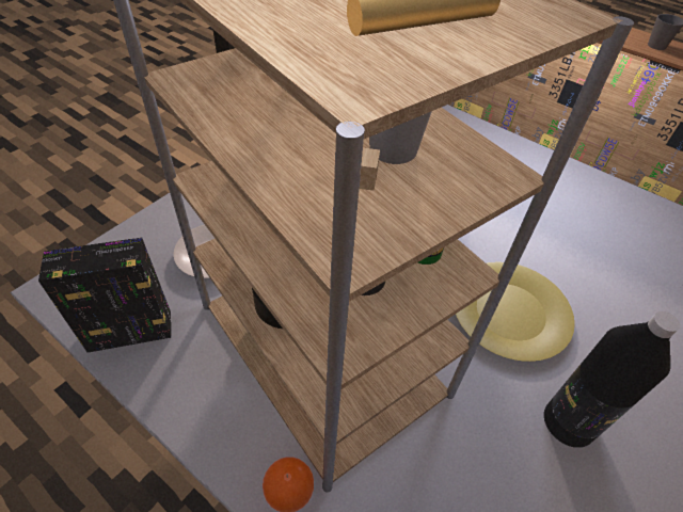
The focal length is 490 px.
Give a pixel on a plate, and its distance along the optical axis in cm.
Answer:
(524, 318), 98.2 cm

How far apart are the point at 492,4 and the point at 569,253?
2.849ft

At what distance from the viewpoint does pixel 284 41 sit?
0.338m

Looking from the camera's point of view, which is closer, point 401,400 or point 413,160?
point 413,160

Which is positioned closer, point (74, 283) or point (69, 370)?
point (74, 283)

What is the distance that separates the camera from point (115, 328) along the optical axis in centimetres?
86.4

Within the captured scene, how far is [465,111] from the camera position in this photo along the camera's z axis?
146.3 cm

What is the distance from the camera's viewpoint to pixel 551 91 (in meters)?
1.270

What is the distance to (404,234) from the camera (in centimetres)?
44.5

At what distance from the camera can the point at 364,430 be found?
2.671ft

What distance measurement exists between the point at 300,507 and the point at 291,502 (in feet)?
0.064

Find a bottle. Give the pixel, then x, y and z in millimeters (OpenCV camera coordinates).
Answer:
(612, 380), at (367, 169, 672)

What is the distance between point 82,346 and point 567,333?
897mm

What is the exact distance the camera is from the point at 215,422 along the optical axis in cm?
82.3

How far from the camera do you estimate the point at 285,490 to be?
696mm

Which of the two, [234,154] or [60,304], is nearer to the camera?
[234,154]

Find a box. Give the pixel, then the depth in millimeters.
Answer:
(107, 293), 794 millimeters

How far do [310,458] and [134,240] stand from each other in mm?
446

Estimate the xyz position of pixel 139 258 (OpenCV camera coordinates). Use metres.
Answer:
(-0.316, 0.004, 0.773)

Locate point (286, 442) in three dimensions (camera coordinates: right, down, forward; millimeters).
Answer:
(-90, 304, 807)
